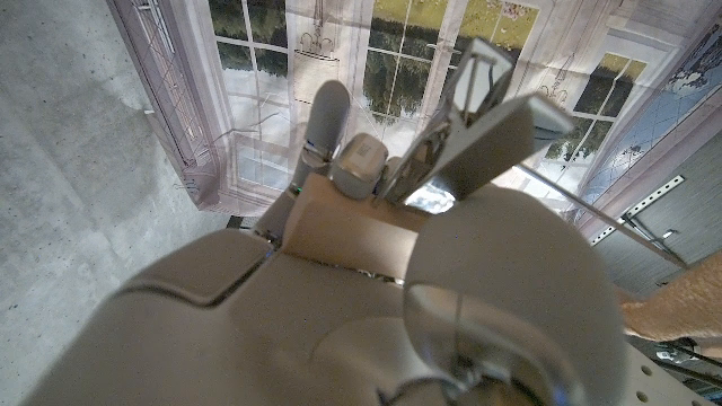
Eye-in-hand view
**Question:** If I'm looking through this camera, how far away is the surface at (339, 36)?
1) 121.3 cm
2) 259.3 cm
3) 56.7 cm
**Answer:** 3)

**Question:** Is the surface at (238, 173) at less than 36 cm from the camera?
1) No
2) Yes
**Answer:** 1)

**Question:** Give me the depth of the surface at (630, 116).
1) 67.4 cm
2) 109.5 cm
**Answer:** 1)

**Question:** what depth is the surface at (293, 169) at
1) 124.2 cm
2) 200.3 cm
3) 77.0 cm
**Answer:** 3)

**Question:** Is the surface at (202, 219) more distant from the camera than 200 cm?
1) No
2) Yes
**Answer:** 1)

